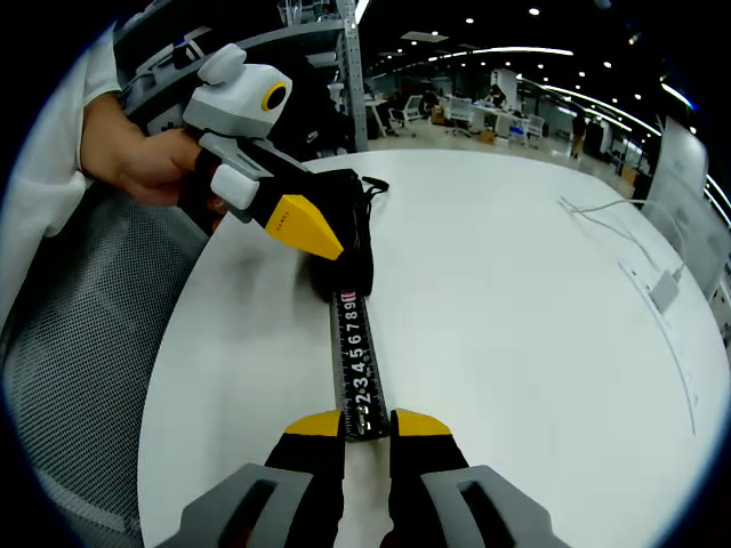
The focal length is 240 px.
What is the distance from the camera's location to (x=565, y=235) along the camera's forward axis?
0.798ft

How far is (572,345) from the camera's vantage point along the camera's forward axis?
0.143m

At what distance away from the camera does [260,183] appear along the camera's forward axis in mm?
127

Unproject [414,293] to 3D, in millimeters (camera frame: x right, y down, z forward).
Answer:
(37, 3, 191)

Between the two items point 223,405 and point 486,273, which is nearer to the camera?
point 223,405

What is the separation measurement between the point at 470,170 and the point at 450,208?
0.580 ft

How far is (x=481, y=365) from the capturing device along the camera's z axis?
14.5 centimetres

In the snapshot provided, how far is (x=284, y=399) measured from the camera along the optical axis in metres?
0.138

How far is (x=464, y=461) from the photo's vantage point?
2.38 inches

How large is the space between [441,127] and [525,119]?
5.465 ft

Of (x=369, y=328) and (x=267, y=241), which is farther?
(x=267, y=241)

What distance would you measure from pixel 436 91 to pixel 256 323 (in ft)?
18.705

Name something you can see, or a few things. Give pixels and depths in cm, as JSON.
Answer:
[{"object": "case", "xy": [344, 257], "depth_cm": 16.7}, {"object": "printed strip", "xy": [358, 360], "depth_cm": 14.0}]

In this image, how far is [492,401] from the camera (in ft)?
0.419

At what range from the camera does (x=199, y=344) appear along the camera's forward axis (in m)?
0.167

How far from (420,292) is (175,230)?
1.067ft

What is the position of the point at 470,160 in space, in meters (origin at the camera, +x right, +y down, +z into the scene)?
(0.218, -0.277, 0.431)
